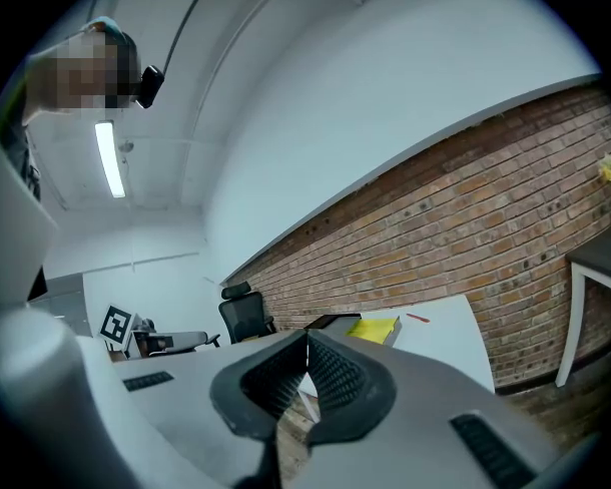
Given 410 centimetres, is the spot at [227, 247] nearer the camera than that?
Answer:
yes
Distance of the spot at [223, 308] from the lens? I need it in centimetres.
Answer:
Maybe 151.1 centimetres.
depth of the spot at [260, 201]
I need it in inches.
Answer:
About 48.4 inches.
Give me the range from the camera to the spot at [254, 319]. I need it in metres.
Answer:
About 1.498 metres from the camera.
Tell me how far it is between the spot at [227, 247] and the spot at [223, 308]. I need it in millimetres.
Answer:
They're about 778 millimetres apart.
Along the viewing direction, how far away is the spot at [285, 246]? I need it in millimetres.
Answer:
It's 1281 millimetres away.
